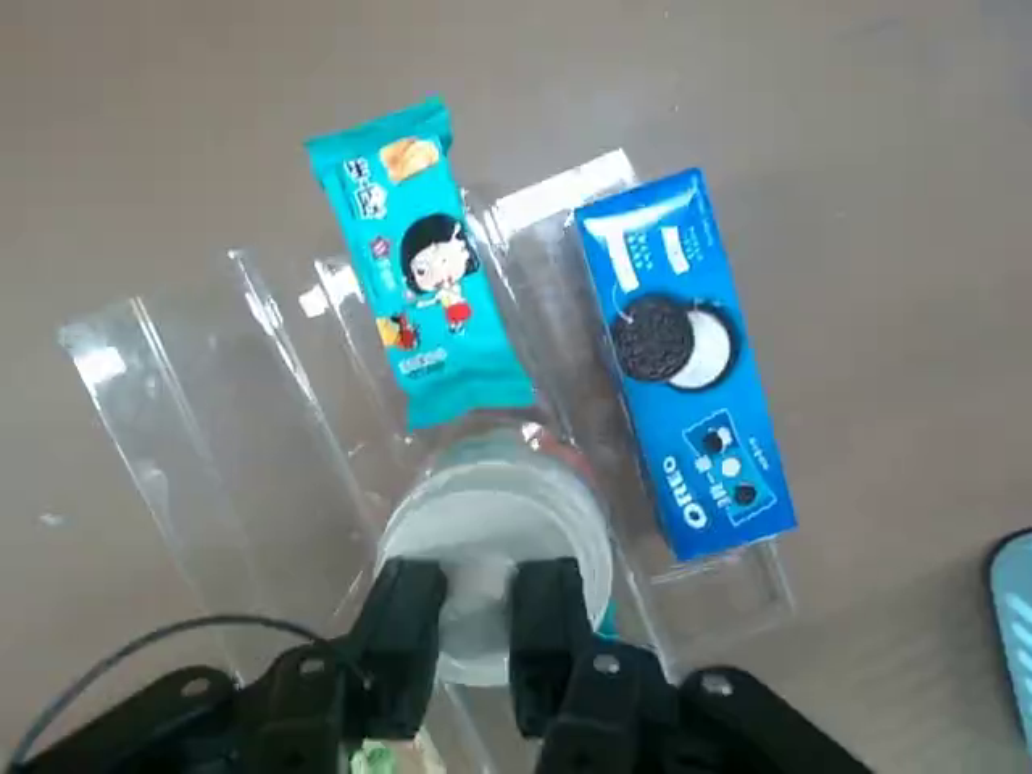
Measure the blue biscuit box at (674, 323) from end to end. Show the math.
Actual size ≈ 17.3 cm
Opposite edges: (637, 189), (735, 545)
Size in the image = sqrt((735 - 637)^2 + (545 - 189)^2) = 369 px
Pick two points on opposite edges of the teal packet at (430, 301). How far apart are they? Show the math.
Actual size ≈ 12.0 cm
Opposite edges: (374, 120), (465, 412)
Size in the image = sqrt((465 - 374)^2 + (412 - 120)^2) = 306 px
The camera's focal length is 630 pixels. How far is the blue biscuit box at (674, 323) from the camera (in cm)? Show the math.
Distance = focal length * actual size / size in the image = 630 * 17.3 / 369 = 29.5 cm
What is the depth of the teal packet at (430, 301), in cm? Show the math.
Distance = focal length * actual size / size in the image = 630 * 12.0 / 306 = 24.7 cm
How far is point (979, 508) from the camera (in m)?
0.38
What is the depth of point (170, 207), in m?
0.36
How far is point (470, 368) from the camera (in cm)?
24.9
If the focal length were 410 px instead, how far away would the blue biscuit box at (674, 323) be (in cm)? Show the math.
Distance = focal length * actual size / size in the image = 410 * 17.3 / 369 = 19.2 cm
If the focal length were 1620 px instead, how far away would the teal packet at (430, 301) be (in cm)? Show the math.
Distance = focal length * actual size / size in the image = 1620 * 12.0 / 306 = 63.5 cm
